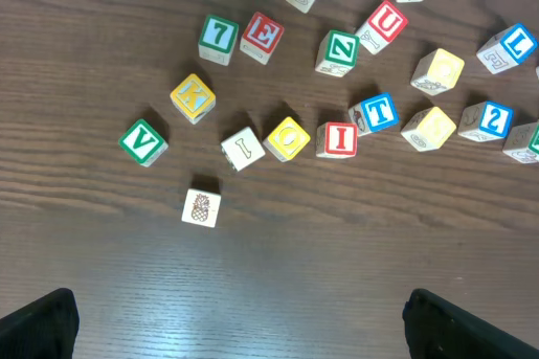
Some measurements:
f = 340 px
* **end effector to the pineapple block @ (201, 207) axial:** 19.5cm
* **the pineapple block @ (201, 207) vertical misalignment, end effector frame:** down: 7.7cm
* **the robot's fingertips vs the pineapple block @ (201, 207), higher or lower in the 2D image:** lower
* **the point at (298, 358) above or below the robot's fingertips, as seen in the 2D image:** below
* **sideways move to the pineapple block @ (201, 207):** left: 3.2cm
